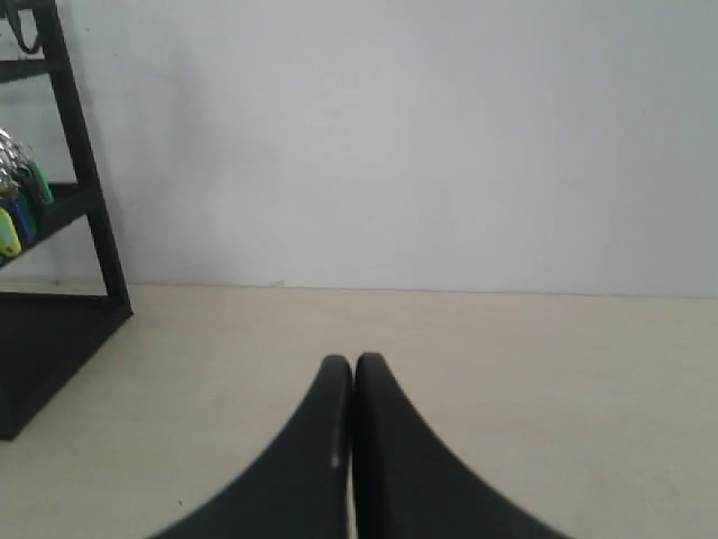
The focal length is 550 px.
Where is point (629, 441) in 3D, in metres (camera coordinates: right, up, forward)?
(0.232, -0.166, 0.476)

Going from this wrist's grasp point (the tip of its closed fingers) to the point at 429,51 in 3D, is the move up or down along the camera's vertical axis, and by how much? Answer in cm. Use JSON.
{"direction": "up", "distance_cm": 24.6}

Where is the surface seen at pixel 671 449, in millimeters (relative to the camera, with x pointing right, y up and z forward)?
(262, -169, 466)

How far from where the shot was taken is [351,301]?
721 mm

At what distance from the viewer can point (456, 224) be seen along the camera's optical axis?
0.692m

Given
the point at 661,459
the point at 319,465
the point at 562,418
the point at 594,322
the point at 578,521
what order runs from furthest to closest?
the point at 594,322 → the point at 562,418 → the point at 661,459 → the point at 578,521 → the point at 319,465

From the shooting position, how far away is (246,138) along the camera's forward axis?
680mm

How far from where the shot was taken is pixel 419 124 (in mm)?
643

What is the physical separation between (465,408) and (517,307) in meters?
0.206

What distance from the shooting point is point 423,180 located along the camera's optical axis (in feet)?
2.206

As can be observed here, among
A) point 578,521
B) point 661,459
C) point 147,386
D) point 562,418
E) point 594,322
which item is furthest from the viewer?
point 594,322

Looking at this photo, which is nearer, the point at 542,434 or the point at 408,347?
the point at 542,434

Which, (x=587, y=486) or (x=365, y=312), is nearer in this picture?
(x=587, y=486)

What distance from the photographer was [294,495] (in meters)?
0.069

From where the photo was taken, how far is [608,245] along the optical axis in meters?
0.676

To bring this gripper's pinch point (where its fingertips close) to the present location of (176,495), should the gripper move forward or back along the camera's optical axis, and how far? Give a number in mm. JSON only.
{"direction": "forward", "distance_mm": 326}

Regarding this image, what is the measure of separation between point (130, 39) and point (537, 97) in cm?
46.9

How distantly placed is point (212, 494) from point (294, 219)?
0.363 metres

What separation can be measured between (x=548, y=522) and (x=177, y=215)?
1.842 ft

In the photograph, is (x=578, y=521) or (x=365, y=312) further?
(x=365, y=312)

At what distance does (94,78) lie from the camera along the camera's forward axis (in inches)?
26.56

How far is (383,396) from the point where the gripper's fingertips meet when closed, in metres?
0.027

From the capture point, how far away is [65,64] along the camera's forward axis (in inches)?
22.80

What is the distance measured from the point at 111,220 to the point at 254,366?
12.67 inches

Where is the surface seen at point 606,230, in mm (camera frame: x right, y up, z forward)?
(299, 20, 669)

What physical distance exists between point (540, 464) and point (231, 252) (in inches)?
18.54

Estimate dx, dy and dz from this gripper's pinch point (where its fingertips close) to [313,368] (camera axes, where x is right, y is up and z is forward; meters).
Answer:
(-0.046, -0.098, 0.471)
